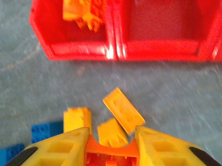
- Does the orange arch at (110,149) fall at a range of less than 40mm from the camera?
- no
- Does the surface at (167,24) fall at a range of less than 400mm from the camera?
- yes
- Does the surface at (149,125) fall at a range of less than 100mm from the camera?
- no
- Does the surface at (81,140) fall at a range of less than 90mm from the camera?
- yes
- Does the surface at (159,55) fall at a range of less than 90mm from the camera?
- no
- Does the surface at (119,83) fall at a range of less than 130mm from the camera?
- no
